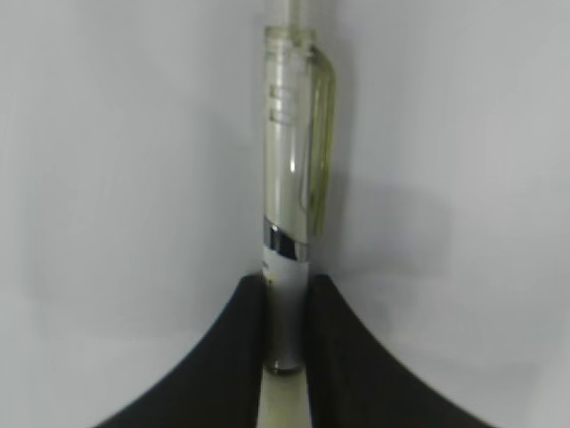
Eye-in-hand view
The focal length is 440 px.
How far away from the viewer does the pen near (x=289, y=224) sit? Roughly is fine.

0.10 metres.

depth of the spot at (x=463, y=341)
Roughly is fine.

0.12 metres.

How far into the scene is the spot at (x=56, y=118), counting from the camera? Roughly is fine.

0.10 metres.

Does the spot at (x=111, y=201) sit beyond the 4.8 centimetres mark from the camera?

Yes.

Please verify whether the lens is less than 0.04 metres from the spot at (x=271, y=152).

No.

